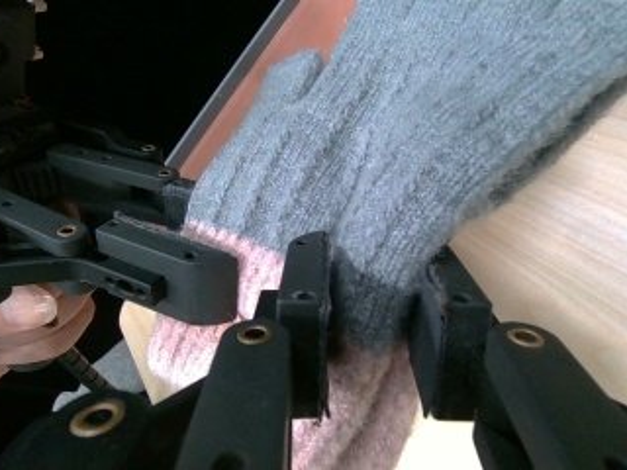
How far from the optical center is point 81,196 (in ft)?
0.538

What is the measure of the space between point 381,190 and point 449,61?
34 millimetres

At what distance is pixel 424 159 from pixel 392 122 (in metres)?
0.016

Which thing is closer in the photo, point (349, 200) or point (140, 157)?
point (349, 200)

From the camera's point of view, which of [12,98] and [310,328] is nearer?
[310,328]

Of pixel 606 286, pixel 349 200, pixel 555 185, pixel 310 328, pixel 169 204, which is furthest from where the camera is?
pixel 555 185

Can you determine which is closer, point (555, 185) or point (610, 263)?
point (610, 263)

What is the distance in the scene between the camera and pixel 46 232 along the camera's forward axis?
0.115m

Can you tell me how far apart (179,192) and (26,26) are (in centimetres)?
8.4

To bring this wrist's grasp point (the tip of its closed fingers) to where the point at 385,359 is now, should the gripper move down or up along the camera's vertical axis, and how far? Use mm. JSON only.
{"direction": "down", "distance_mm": 20}

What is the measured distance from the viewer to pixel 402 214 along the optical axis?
0.293 feet

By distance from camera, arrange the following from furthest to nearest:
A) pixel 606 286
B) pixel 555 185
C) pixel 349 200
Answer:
pixel 555 185 → pixel 606 286 → pixel 349 200

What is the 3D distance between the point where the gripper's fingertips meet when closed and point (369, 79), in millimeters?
50

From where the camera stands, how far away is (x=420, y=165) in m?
0.090

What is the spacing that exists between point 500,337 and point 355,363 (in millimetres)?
34

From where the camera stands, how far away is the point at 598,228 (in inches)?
8.76

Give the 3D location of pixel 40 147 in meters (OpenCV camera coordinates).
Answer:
(-0.101, -0.032, 0.158)

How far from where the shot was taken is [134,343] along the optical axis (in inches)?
16.58

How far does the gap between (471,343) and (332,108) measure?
78 millimetres

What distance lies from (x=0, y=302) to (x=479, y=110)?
0.133 meters

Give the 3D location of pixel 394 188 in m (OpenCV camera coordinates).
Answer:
(0.018, -0.010, 0.092)

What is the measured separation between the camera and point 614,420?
48 millimetres

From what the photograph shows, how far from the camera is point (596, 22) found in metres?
0.080

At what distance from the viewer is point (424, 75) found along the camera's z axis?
10.0 centimetres

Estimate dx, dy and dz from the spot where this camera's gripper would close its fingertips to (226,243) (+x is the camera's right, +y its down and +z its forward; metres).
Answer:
(-0.034, -0.004, 0.000)

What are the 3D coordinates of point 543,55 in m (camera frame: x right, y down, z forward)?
(0.046, -0.036, 0.084)

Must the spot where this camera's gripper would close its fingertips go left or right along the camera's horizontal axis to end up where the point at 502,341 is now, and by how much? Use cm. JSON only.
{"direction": "right", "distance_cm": 1.8}
